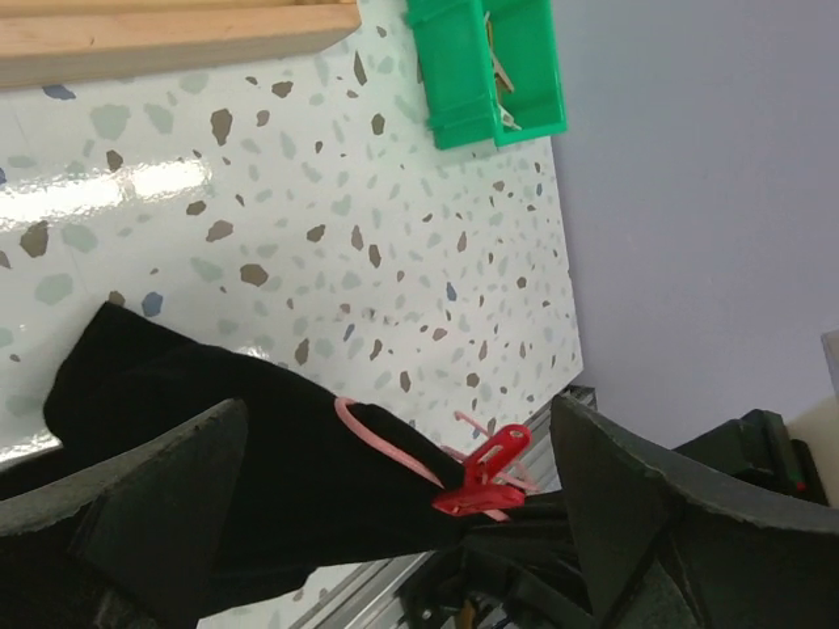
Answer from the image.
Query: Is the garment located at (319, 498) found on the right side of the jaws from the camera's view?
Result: no
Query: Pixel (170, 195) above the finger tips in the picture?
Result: Yes.
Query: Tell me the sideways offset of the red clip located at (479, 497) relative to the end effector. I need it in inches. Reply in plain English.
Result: Laterally, the red clip located at (479, 497) lies away from the gripper tips by 1.1 inches to the right.
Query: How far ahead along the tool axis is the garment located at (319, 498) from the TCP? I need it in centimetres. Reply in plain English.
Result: Only counting the approach direction, the garment located at (319, 498) is forward of the fingertip plane by 0.7 centimetres.
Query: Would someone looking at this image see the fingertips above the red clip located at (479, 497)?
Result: Yes.
